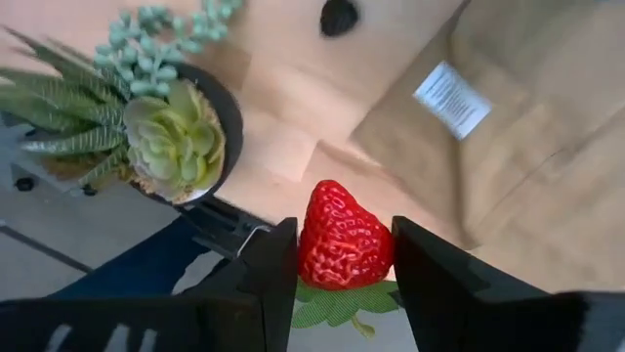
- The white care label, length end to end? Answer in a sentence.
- Based on the photo, the length of the white care label is estimated at 4.6 cm.
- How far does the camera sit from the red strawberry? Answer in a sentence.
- Along the camera's viewing axis, the red strawberry is 9.5 cm out.
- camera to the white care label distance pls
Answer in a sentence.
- In camera coordinates, the white care label has a depth of 20.9 cm.
